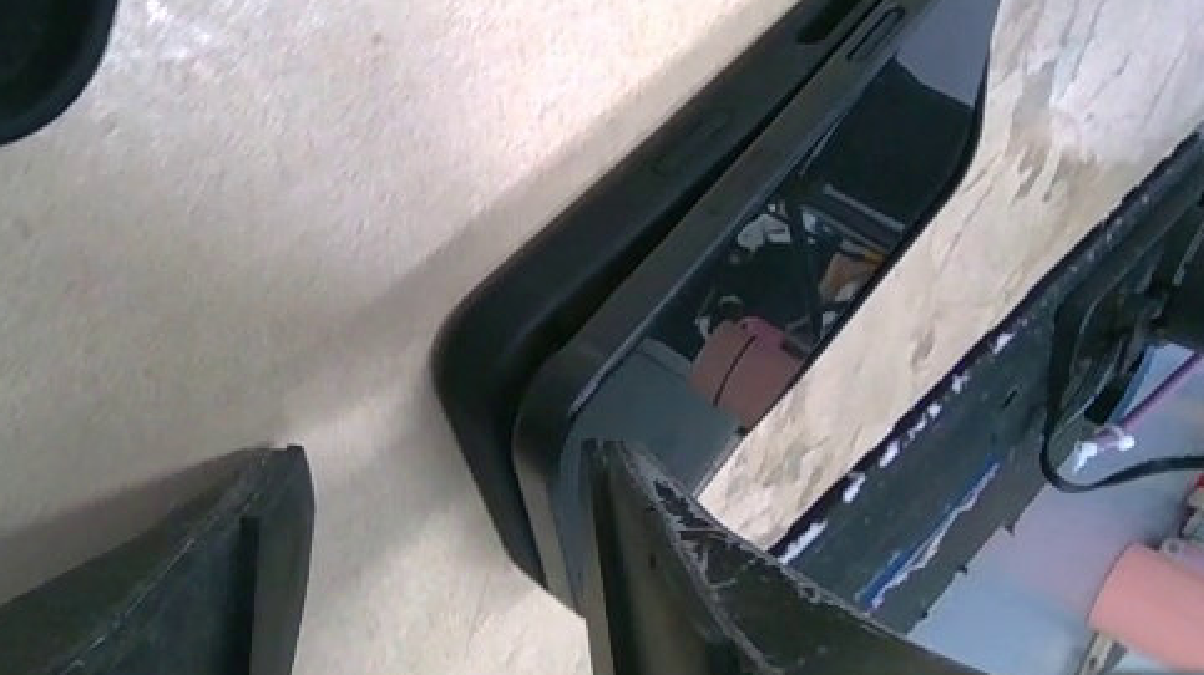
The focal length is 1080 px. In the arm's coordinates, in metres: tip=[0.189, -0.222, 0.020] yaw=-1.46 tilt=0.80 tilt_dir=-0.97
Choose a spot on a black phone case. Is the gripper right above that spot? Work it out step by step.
Black phone case: pixel (527, 310)
Going straight down, the gripper lands at: (371, 411)
Offset right in the image ≈ 0.022 m
Offset up in the image ≈ 0.014 m
Image right, in the arm's axes = (cos(yaw), sin(yaw)) = (cos(-1.46), sin(-1.46)) = (0.111, -0.994)
Image up, in the arm's axes = (-sin(yaw), cos(yaw)) = (0.994, 0.111)
Move = offset right × image right + offset up × image up = 0.022 × (0.111, -0.994) + 0.014 × (0.994, 0.111) = (0.016, -0.020) m
Goal = tip + move = (0.189, -0.222) + (0.016, -0.020) = (0.205, -0.242) m
Distance to move = √(0.016² + (-0.020)²) = 0.026 m
Lined up (within 0.02 m)? 0.026 ≥ 0.02, so no
